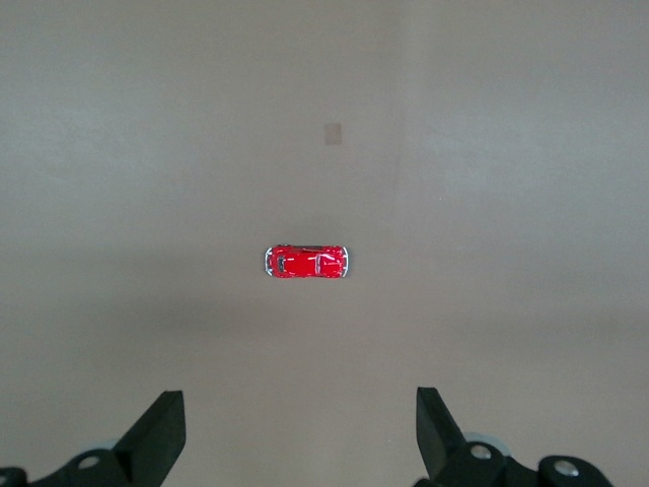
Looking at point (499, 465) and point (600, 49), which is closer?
point (499, 465)

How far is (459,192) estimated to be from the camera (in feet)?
1.84

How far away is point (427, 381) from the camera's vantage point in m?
0.60

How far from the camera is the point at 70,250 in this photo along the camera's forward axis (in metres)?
0.56

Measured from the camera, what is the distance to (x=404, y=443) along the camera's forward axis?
61.4 centimetres

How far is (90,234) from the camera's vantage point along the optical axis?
0.56 meters

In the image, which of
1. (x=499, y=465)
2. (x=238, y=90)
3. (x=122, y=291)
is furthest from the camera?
(x=122, y=291)

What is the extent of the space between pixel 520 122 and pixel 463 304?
27.3 cm

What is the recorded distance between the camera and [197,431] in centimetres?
60.5

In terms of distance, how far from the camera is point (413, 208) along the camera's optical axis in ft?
1.85

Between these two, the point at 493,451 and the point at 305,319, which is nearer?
the point at 493,451

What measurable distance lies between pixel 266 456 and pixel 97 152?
516 mm

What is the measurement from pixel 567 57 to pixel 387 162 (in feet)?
0.94

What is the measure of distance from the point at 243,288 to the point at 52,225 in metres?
0.29

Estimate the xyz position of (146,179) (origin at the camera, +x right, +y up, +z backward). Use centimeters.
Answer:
(-25.5, 9.7, -55.1)

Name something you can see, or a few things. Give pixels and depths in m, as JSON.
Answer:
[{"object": "toy", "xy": [306, 261], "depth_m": 0.544}]

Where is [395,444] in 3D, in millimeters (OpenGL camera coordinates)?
(107, -310, -615)

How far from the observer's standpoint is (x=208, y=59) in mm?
531
